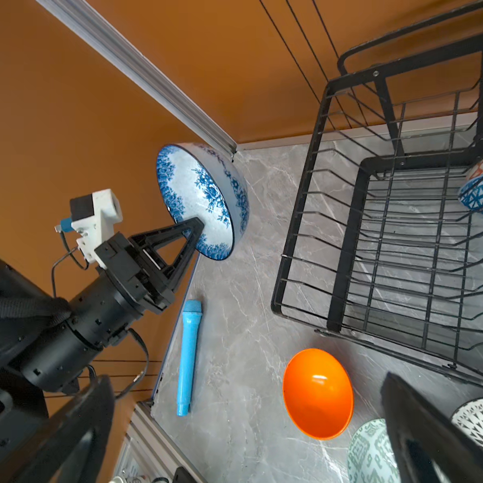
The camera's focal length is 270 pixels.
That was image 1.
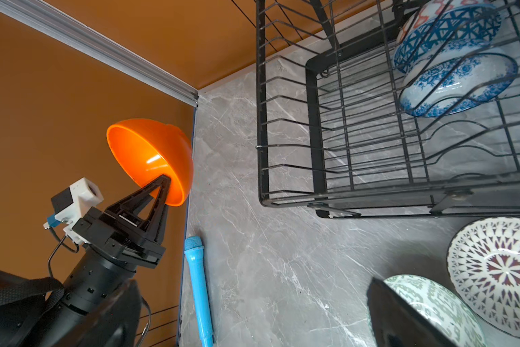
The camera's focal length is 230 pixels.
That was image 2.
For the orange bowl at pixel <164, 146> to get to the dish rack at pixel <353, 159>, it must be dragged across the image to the right.
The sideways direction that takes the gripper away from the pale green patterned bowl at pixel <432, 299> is left.
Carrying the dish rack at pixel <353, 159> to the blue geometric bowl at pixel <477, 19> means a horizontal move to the right in the frame.
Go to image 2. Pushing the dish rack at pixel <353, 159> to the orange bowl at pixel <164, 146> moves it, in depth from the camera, closer
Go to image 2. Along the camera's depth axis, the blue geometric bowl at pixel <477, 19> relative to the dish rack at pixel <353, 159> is closer.
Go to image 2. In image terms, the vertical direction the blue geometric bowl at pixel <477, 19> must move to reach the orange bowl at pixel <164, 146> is down.
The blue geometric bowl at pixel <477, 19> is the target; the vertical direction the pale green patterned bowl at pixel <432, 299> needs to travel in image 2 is up.
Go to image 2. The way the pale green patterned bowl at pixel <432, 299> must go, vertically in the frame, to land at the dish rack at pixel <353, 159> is up.
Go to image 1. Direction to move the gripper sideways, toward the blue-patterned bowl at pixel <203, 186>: left.
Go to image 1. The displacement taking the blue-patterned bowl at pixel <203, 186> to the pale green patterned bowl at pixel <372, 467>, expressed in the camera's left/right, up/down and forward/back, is 21.9 cm to the right, 34.5 cm down and 6.5 cm forward.
